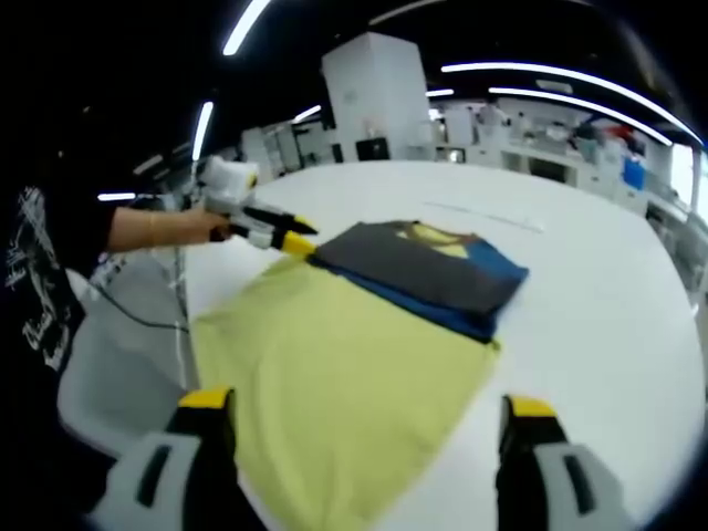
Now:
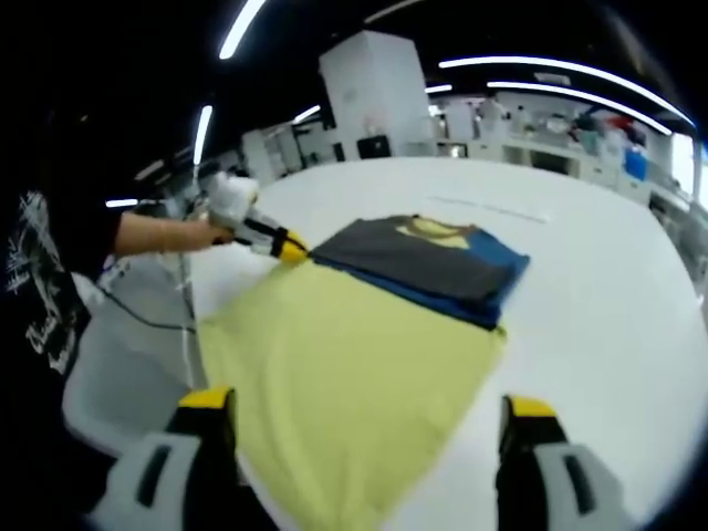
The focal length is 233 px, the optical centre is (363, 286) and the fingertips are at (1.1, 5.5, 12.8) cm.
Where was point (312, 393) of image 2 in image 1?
[303, 397]
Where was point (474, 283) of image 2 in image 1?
[471, 294]
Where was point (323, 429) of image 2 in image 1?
[312, 434]
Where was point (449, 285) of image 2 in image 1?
[447, 296]
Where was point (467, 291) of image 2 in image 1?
[464, 302]
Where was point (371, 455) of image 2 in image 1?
[358, 462]
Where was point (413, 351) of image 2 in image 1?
[406, 361]
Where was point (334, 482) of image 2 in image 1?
[321, 487]
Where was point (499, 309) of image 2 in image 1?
[495, 322]
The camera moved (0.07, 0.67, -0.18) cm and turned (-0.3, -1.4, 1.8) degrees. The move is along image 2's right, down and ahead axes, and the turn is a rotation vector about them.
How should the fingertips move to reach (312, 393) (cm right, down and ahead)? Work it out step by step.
Same point in image 1: (303, 397)
Lens distortion: small
Without the rotation = (303, 397) rotated by (0.3, 1.4, -1.8) degrees = (313, 397)
Disparity in y = 397 - 393 = 4 px, too small to triangulate
Estimated depth ~ 19.2 cm
Right of the camera ~ -4.7 cm
Down from the camera ~ 9.7 cm
Offset = (right, down, depth) - fingertips = (-4.7, 9.7, 19.2) - (1.1, 5.5, 12.8) = (-5.8, 4.2, 6.4) cm
Between the fingers? no
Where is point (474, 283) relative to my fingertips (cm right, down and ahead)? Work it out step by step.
Same point in image 1: (471, 294)
Lens distortion: small
Without the rotation = (471, 294) rotated by (0.3, 1.4, -1.8) degrees = (478, 289)
Disparity in y = 289 - 283 = 6 px, too small to triangulate
Estimated depth ~ 24.4 cm
Right of the camera ~ 12.6 cm
Down from the camera ~ -0.3 cm
Offset = (right, down, depth) - fingertips = (12.6, -0.3, 24.4) - (1.1, 5.5, 12.8) = (11.5, -5.8, 11.6) cm
Between the fingers? no
